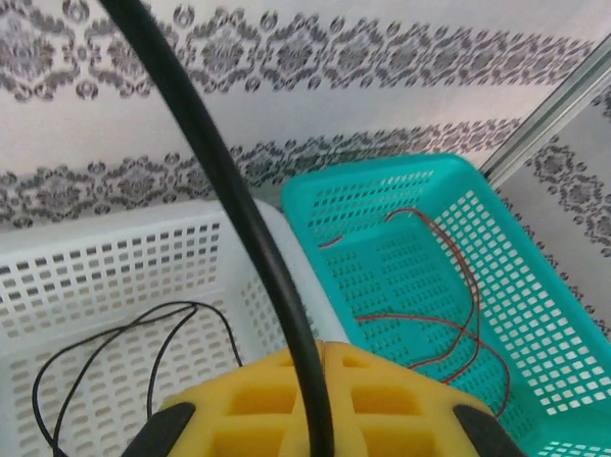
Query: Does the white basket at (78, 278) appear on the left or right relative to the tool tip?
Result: Confirmed: left.
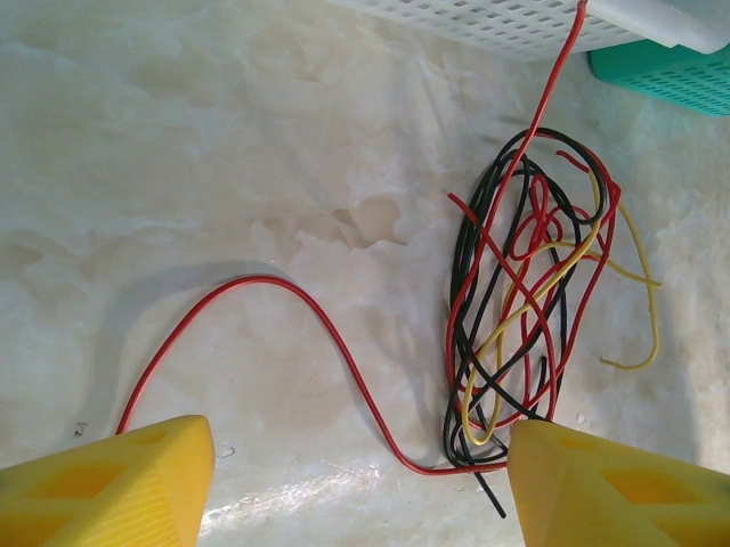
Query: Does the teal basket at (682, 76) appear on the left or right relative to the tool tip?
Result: Confirmed: right.
